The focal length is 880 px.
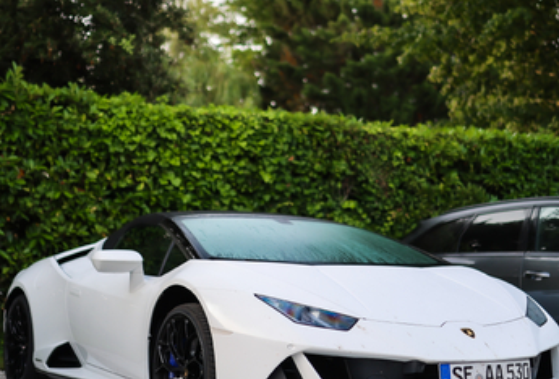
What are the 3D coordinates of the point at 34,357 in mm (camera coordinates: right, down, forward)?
(-1679, 1153, 6073)

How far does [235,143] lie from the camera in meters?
8.46

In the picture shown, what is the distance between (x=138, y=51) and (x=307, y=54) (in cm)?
1448

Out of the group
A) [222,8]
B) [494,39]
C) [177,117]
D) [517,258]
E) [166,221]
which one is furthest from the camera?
[222,8]

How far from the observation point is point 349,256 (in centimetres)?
521

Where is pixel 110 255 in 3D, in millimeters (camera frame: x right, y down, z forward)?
(-944, 369, 4970)

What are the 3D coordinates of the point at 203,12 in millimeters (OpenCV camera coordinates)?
(-3065, -7162, 36105)

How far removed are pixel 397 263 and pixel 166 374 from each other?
1.56 metres

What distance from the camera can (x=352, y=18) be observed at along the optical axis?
103 ft

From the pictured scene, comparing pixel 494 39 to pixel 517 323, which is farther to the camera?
pixel 494 39

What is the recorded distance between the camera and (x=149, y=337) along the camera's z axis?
4.81m

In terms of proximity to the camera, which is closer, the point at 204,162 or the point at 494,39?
the point at 204,162

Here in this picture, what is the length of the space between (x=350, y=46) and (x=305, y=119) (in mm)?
23264

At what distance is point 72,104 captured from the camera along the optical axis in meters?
7.98

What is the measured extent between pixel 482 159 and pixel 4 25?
10.2 m

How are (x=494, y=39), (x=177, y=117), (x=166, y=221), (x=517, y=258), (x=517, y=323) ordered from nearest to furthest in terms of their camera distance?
(x=517, y=323) → (x=166, y=221) → (x=517, y=258) → (x=177, y=117) → (x=494, y=39)

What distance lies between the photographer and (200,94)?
29.6 m

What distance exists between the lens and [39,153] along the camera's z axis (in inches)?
307

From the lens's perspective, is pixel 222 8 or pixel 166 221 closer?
pixel 166 221

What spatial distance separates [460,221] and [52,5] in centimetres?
1135

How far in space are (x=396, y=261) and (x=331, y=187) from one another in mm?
3701

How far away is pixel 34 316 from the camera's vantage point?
20.1ft

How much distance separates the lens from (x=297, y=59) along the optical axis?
1277 inches
